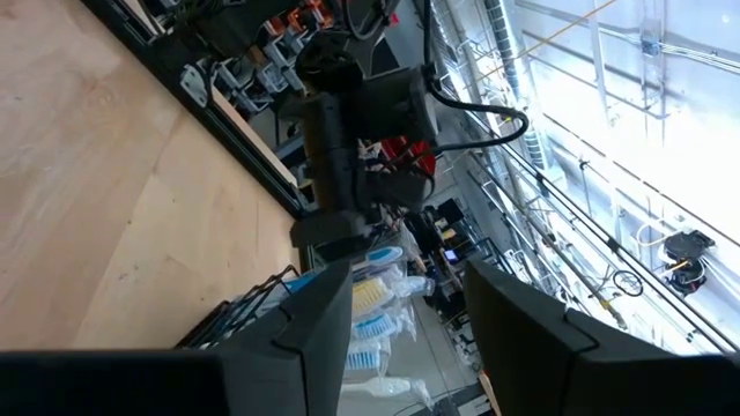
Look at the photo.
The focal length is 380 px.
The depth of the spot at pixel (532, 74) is 442 cm.
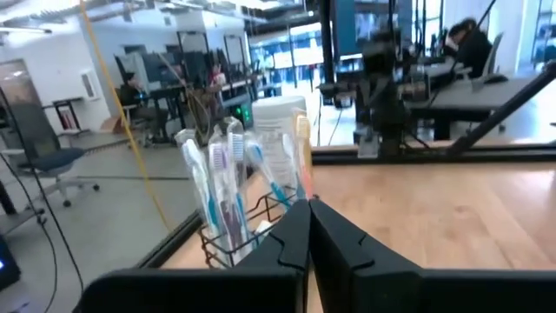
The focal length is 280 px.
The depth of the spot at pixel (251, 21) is 495 cm.
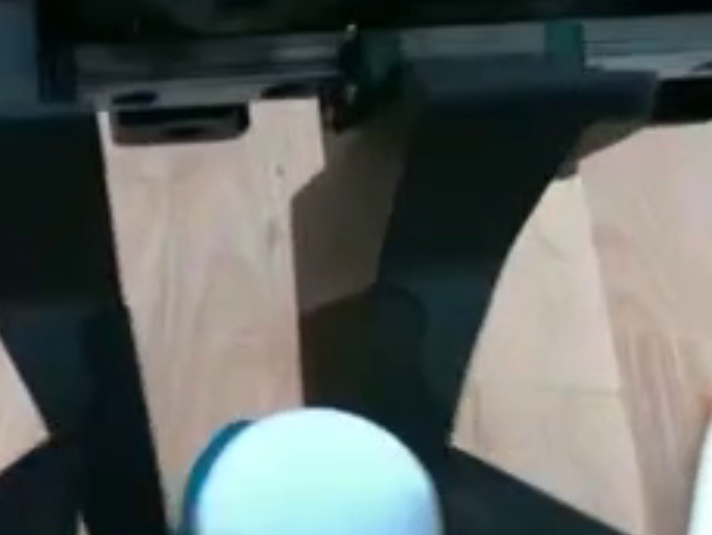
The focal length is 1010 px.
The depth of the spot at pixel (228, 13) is 11 cm.
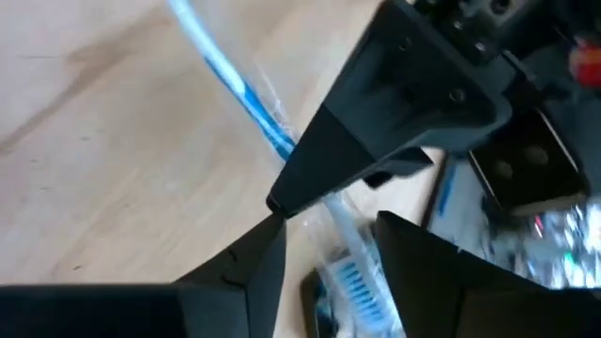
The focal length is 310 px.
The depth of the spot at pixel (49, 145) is 13 cm.
